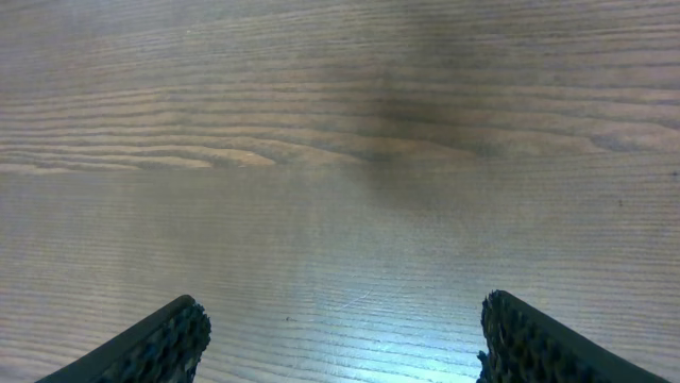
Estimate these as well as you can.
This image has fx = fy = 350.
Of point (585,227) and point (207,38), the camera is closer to point (585,227).
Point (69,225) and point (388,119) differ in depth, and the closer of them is point (388,119).
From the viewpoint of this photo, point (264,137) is 297 millimetres away.
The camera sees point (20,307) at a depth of 327 millimetres.
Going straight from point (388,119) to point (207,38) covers 192 millimetres.
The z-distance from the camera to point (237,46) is 316 millimetres.
